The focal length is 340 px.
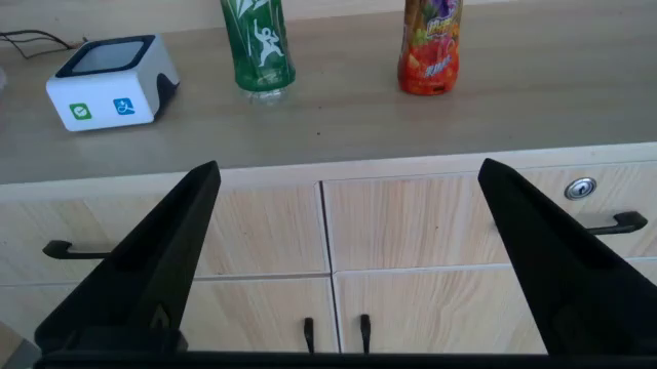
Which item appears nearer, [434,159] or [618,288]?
[618,288]

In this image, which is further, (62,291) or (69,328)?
(62,291)

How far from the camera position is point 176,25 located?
623 millimetres

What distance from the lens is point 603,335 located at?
0.07m

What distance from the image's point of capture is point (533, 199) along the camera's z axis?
0.10 metres

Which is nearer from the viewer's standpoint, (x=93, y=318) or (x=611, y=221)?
(x=93, y=318)

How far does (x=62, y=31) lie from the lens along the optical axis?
638 millimetres

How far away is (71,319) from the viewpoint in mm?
63

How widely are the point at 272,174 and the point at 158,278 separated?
0.16 meters

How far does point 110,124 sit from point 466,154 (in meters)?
0.30

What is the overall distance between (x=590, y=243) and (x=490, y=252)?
0.750 ft

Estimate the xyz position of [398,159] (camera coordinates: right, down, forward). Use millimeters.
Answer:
(48, -18, 230)

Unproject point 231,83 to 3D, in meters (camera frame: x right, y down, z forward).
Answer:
(-0.103, -0.109, 0.354)

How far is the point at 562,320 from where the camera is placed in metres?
0.08

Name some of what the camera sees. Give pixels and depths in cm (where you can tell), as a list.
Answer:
- green-labelled bottle (258,43): 27.9 cm
- white barcode scanner (111,83): 27.8 cm
- orange tea bottle (429,46)

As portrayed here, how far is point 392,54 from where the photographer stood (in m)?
0.38

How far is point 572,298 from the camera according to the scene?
3.00 inches
